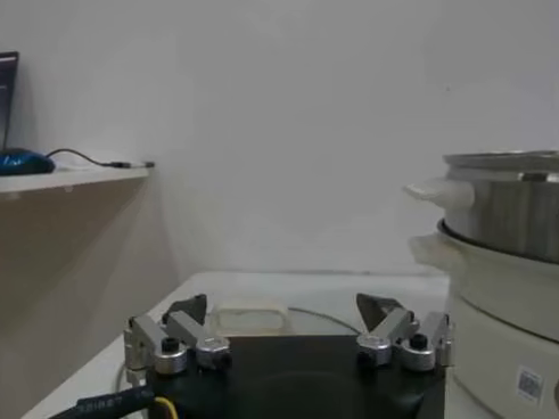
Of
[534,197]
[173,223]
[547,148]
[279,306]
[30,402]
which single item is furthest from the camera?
[30,402]

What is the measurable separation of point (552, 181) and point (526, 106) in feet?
1.554

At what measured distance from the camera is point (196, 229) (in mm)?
755

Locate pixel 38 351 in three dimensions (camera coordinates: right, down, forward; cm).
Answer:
(-57.2, 33.5, 84.9)

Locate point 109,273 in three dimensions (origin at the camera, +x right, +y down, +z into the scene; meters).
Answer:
(-0.370, 0.140, 0.795)

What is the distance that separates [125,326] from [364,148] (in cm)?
62.5

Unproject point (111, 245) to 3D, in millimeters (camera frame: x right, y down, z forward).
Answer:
(-363, 77, 787)

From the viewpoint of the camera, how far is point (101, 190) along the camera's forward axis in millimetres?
774

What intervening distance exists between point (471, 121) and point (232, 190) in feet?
1.458

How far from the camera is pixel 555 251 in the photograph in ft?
0.842

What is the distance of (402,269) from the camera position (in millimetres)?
699

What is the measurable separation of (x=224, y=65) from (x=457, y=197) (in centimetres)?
53.4

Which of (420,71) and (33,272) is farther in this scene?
(33,272)

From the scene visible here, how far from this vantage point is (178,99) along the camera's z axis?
2.395 feet

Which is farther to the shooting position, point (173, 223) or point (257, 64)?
point (173, 223)

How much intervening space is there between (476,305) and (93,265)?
2.450 feet

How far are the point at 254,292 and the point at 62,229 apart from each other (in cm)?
48.0

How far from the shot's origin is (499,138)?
0.650m

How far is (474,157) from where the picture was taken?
31.6 centimetres

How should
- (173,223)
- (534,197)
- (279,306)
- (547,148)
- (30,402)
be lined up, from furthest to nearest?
(30,402)
(173,223)
(547,148)
(279,306)
(534,197)

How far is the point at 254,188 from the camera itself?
72.7 cm

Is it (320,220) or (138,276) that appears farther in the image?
(138,276)

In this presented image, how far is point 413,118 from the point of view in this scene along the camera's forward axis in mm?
668
